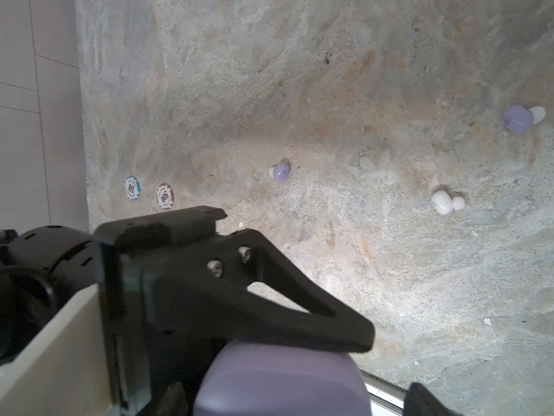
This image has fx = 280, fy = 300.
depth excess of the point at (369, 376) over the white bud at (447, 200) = 2.4 inches
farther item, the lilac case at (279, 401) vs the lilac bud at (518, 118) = The lilac bud
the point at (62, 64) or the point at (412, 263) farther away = The point at (62, 64)
